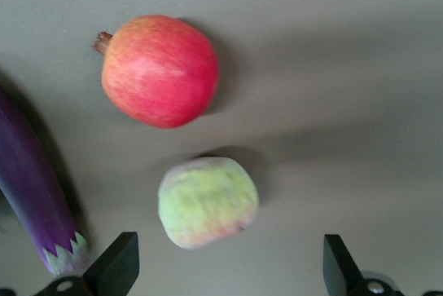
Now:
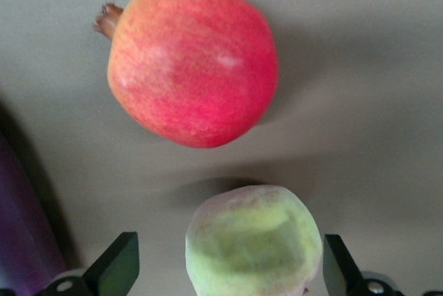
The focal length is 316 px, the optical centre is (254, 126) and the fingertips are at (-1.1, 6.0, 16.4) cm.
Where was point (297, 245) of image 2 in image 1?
[233, 195]
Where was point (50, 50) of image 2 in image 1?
[61, 59]
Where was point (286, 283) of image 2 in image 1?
[223, 219]
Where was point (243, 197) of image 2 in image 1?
[195, 164]
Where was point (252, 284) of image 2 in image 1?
[200, 219]
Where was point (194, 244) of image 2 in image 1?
[163, 195]
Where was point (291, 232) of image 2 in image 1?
[228, 187]
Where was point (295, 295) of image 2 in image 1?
[231, 229]
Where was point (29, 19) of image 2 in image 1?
[47, 37]
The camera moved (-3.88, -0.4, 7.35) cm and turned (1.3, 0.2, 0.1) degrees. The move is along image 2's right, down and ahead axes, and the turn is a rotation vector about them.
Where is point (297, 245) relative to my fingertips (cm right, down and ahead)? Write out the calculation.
Same point in image 1: (233, 195)
Lens distortion: small
Without the rotation = (233, 195) rotated by (-1.3, -0.2, -0.1) degrees = (232, 203)
Shift in x = 232 - 297 = -65 px
Pixels from centre = 232 - 254 = -22 px
Depth = (focal length * move right - pixels from centre * move ahead) / shift = (316 * (-3.88) - (-22) * 7.35) / (-65) = (-1226.08 - (-161.7)) / (-65) = -1064.38 / (-65) = 16.4 cm
Right of the camera = (x - centre x) * depth / focal length = (297 - 254) * 16.4 / 316 = 2.2 cm
Down from the camera = (y - centre y) * depth / focal length = (245 - 126) * 16.4 / 316 = 6.2 cm
From the fingertips = (right, down, depth) - fingertips = (2.2, 6.2, 16.4) - (-1.1, 6.0, 16.4) = (3.3, 0.2, 0.0) cm
Is that point where the fingertips would close? maybe
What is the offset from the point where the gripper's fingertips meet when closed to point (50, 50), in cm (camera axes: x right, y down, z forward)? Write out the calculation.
Same point in image 1: (61, 59)
Lens distortion: small
Without the rotation = (61, 59) rotated by (-1.3, -0.2, -0.1) degrees = (60, 67)
Shift in y = 67 - 50 = 17 px
Pixels from centre = 67 - 126 = -59 px
Depth = (focal length * move down - pixels from centre * move ahead) / shift = (316 * (-0.4) - (-59) * 7.35) / 17 = (-126.4 - (-433.65)) / 17 = 307.25 / 17 = 18.1 cm
Right of the camera ~ -11.9 cm
Down from the camera ~ -4.4 cm
From the fingertips = (right, down, depth) - fingertips = (-11.9, -4.4, 18.1) - (-1.1, 6.0, 16.4) = (-10.8, -10.4, 1.7) cm
Is that point where the fingertips would close? no
